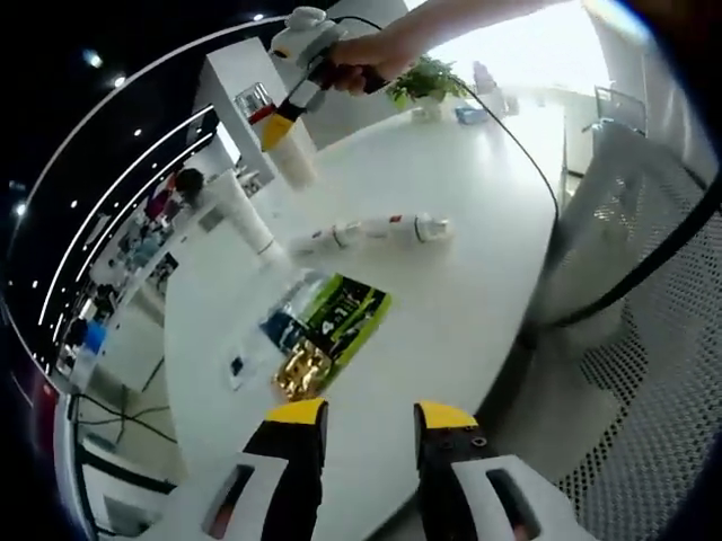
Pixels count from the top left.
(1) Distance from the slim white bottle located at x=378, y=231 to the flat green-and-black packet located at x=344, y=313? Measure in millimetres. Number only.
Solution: 132
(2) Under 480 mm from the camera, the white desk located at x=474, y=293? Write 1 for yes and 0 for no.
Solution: 1
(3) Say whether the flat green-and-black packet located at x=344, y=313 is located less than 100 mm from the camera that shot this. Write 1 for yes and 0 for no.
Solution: 0
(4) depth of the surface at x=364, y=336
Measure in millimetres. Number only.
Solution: 229
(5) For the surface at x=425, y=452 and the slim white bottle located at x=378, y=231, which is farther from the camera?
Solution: slim white bottle located at x=378, y=231
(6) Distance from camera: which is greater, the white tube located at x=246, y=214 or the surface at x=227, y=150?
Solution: surface at x=227, y=150
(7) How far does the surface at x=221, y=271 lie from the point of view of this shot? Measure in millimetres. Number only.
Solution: 492
